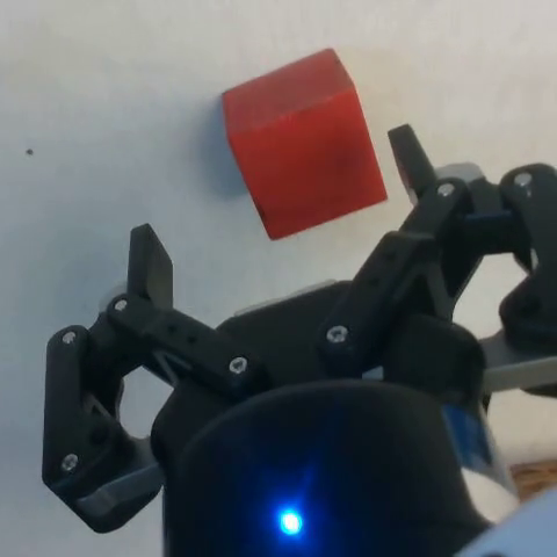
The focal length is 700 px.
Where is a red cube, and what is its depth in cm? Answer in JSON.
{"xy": [304, 142], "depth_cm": 25.9}
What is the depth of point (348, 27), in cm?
28.6
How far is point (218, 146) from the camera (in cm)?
31.5
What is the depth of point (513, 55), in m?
0.29
